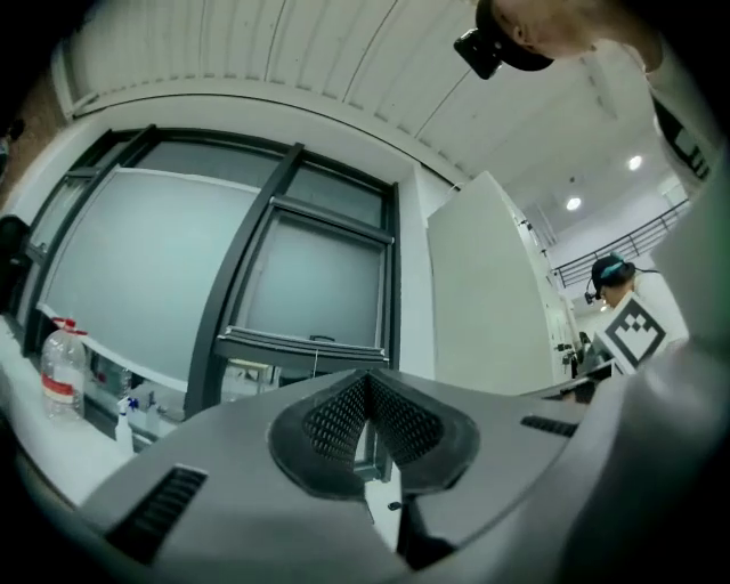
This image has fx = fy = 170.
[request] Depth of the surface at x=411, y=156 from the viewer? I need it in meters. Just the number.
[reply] 1.271
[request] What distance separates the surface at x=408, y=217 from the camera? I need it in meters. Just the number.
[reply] 1.151
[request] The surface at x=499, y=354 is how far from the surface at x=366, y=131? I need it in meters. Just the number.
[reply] 1.657
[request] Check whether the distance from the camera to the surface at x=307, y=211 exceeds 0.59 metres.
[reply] Yes
